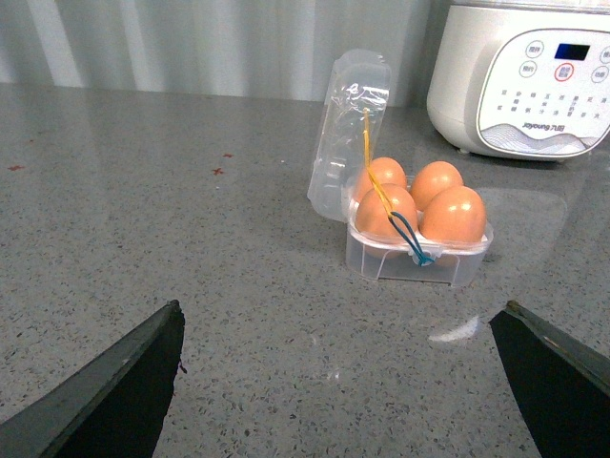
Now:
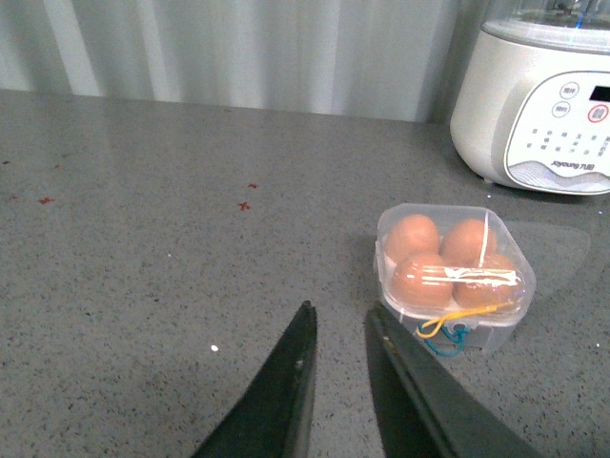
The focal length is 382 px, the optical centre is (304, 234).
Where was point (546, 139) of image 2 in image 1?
[516, 101]
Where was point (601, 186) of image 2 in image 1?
[573, 148]
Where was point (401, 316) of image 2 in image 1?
[364, 247]
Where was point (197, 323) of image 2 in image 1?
[160, 265]
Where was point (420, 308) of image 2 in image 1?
[383, 238]
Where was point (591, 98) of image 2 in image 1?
[556, 56]
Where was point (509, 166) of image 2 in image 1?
[482, 130]
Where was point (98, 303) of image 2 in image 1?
[59, 249]
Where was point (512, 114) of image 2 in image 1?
[481, 77]
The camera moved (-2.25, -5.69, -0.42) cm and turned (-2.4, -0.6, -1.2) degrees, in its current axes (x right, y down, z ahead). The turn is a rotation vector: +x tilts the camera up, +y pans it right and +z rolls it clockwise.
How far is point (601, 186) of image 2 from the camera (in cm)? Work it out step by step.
Match in image 1: (573, 148)
Lens distortion: small
Without the rotation = (573, 148) rotated by (2.4, 0.6, 1.2) degrees = (584, 136)
Parallax in y = 136 - 186 = -50 px
Pixels from centre = 136 - 234 = -98 px
Depth = (focal length * move down - pixels from centre * move ahead) / parallax = (382 * (-5.69) - (-98) * (-0.42)) / (-50) = (-2173.58 - 41.16) / (-50) = -2214.74 / (-50) = 44.3 cm
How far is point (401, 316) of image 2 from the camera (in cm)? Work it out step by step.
Match in image 1: (364, 247)
Lens distortion: small
Without the rotation = (364, 247) rotated by (2.4, 0.6, 1.2) degrees = (368, 232)
Parallax in y = 232 - 316 = -84 px
Pixels from centre = 232 - 234 = -2 px
Depth = (focal length * move down - pixels from centre * move ahead) / parallax = (382 * (-5.69) - (-2) * (-0.42)) / (-84) = (-2173.58 - 0.84) / (-84) = -2174.42 / (-84) = 25.9 cm
